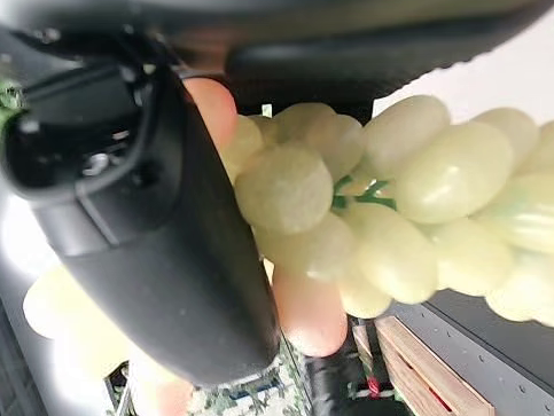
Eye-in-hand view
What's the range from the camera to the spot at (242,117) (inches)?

3.8 in

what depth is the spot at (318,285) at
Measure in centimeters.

8.9 cm

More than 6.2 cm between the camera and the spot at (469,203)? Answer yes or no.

Yes

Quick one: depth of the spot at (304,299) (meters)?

0.089 m

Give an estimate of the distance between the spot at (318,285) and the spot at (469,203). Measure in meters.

0.044 m

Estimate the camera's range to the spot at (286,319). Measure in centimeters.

9.1 cm

